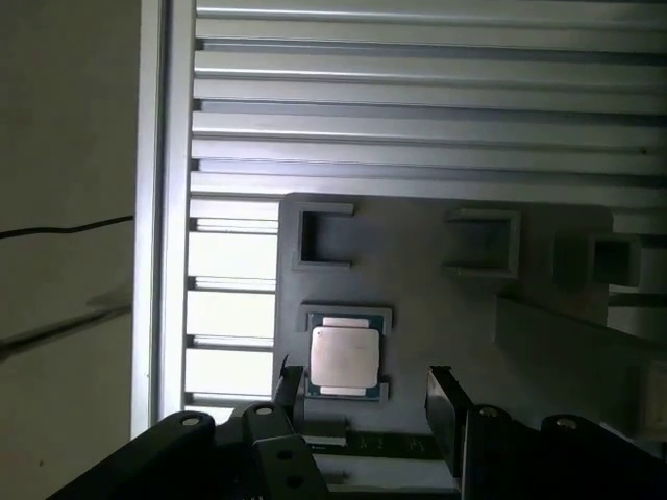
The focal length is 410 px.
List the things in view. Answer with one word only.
Electronics
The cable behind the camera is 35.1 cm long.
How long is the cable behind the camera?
The cable behind the camera is 35.1 cm long.
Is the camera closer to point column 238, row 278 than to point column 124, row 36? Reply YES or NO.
YES
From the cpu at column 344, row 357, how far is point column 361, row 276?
2.1 inches
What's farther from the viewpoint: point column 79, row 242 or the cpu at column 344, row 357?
point column 79, row 242
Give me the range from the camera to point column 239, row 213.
10.8 inches
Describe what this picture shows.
A black gripper is above a gray fixture holding a computer chip, on a surface of silver metal rails.
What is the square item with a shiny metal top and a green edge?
A computer processor
